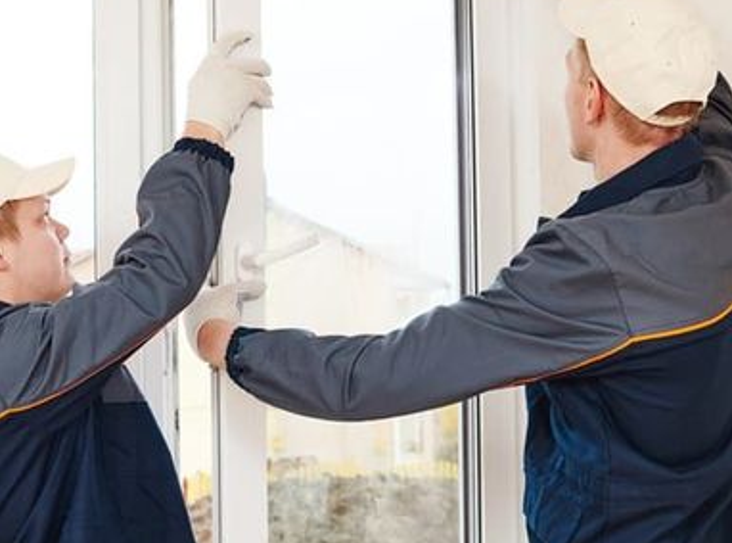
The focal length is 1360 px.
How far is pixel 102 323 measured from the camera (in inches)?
66.4

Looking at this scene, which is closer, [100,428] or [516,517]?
[100,428]

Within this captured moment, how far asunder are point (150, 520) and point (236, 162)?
52 cm

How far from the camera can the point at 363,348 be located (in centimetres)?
171

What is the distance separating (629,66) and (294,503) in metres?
0.82

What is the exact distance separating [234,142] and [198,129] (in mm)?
106

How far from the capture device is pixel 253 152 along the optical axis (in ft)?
6.45

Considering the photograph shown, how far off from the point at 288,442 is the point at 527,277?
0.56 meters

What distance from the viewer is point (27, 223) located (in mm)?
1876

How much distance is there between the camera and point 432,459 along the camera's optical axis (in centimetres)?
217

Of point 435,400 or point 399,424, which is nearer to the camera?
point 435,400

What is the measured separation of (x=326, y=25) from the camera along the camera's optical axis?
6.87 ft

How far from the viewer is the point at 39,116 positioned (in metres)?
2.35

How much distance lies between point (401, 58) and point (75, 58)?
0.60 metres

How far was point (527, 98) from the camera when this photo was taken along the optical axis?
2274 millimetres

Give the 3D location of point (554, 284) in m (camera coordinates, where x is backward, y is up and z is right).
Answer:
(-1.63, -0.02, 0.22)

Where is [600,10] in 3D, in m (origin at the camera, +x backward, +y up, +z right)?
(-1.76, 0.33, 0.30)

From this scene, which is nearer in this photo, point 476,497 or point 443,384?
point 443,384

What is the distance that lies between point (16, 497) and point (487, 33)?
3.43ft

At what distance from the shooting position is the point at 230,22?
1.92 metres

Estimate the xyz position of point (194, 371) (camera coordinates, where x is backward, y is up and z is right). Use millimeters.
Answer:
(-2327, -172, -296)
